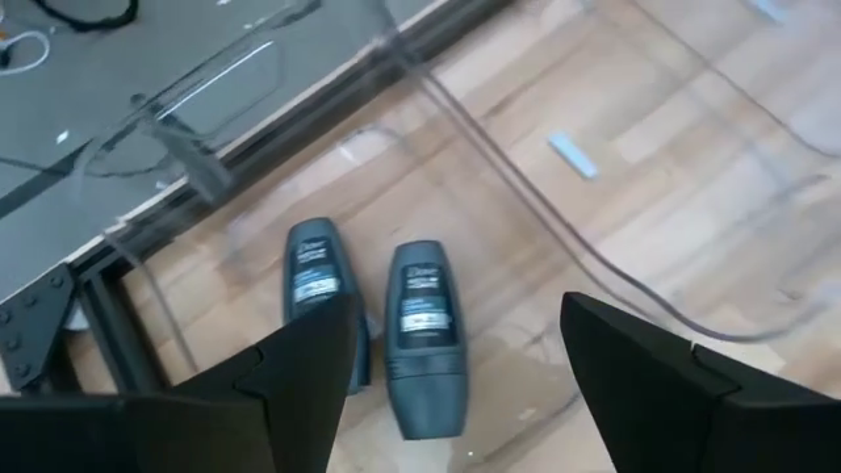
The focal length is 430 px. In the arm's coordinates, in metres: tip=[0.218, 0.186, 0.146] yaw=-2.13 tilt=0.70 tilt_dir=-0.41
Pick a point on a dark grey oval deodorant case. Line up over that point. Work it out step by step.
Dark grey oval deodorant case: at (425, 323)
Where the gripper would land: (474, 357)
Offset right in the image ≈ -0.025 m
Offset up in the image ≈ 0.014 m
Image right, in the arm's axes = (cos(yaw), sin(yaw)) = (cos(-2.13), sin(-2.13)) = (-0.531, -0.848)
Image up, in the arm's axes = (-sin(yaw), cos(yaw)) = (0.848, -0.531)
Move = offset right × image right + offset up × image up = -0.025 × (-0.531, -0.848) + 0.014 × (0.848, -0.531) = (0.025, 0.014) m
Goal = tip + move = (0.218, 0.186) + (0.025, 0.014) = (0.243, 0.200) m
Distance to move = √(0.025² + 0.014²) = 0.029 m
Lined up to begin with (within 0.02 m)? 0.029 ≥ 0.02, so no
